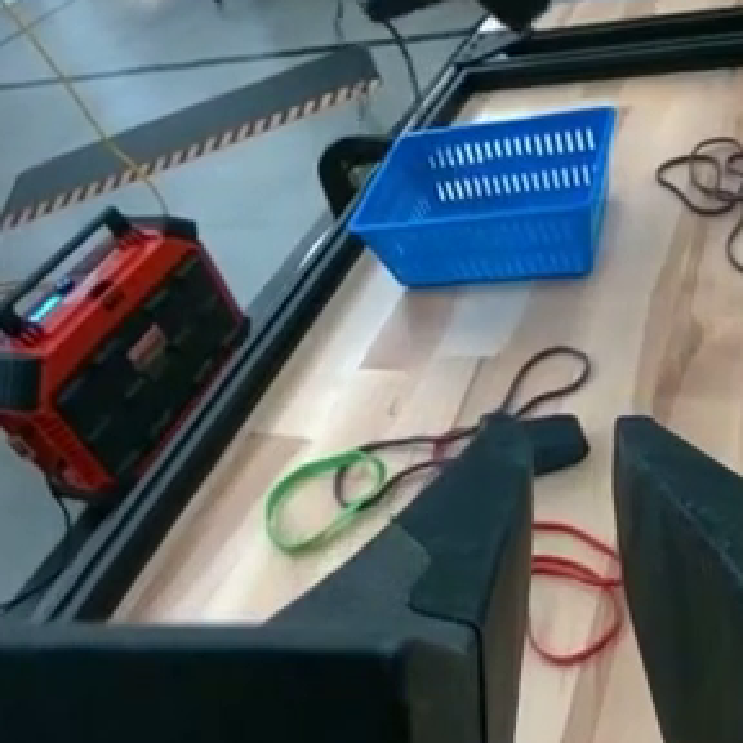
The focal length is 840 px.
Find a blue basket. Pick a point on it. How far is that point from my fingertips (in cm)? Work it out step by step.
Where the fingertips would meet: pixel (575, 451), depth ≈ 11.0 cm
Blue basket: pixel (504, 230), depth ≈ 47.9 cm
Forward = object depth - fingertip depth = 47.9 - 11.0 = 36.9 cm
Right of the fingertips ≈ -0.6 cm
Down from the fingertips ≈ -6.1 cm
Distance = √(forward² + right² + down²) = √(36.9² + (-0.6)² + (-6.1)²) = 37.4 cm
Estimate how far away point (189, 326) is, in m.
1.781
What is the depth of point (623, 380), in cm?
42.6
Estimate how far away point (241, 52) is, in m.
3.687
